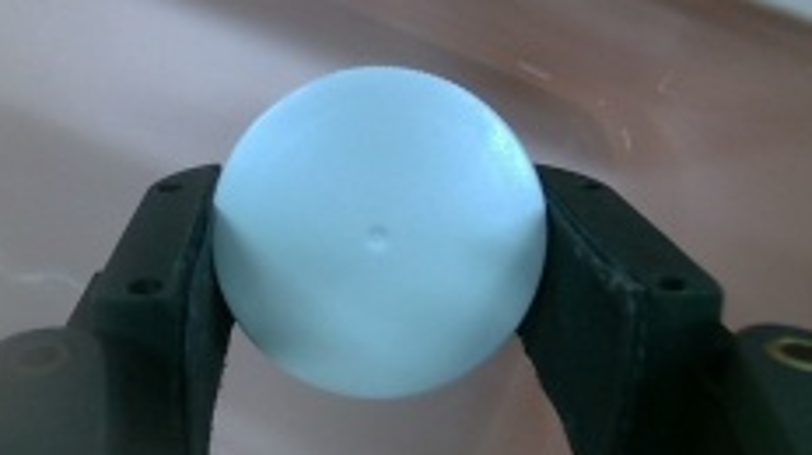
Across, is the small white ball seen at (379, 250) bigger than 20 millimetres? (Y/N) Y.
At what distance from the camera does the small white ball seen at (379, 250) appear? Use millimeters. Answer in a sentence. I'd estimate 89 millimetres.
